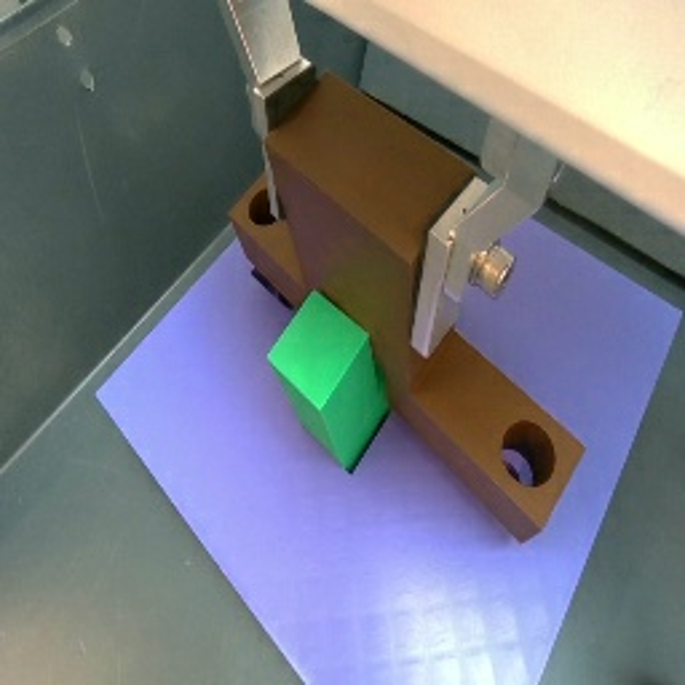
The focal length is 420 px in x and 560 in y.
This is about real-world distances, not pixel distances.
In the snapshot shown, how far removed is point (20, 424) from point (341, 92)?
268 mm

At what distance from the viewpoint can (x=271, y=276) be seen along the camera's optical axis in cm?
22.3

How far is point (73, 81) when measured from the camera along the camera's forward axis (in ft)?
0.80

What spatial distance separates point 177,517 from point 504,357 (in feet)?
0.66

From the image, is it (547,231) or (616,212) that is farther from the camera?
(616,212)

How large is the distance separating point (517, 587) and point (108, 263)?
0.28m

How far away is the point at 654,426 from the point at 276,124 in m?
0.26

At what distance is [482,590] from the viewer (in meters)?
0.18

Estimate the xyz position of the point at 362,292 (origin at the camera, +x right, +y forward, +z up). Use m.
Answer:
(0.010, 0.149, 0.013)

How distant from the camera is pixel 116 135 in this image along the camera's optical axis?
269mm

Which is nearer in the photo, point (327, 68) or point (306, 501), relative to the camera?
point (306, 501)

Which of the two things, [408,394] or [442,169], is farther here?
[408,394]

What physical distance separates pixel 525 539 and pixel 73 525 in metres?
0.25

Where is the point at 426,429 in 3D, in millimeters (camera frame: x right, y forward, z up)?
(42, 189, -30)

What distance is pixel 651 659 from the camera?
0.21 metres

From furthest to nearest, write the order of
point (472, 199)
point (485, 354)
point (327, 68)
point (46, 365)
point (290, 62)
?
point (327, 68) > point (46, 365) > point (485, 354) > point (290, 62) > point (472, 199)

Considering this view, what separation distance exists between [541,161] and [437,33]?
0.03m

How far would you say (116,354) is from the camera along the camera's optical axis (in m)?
0.30

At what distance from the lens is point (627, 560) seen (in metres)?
0.23

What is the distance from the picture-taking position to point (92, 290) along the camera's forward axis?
0.929 ft

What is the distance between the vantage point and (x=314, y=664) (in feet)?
0.56

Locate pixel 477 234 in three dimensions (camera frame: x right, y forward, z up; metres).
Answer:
(0.037, 0.107, 0.021)

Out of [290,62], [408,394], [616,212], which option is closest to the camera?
[290,62]
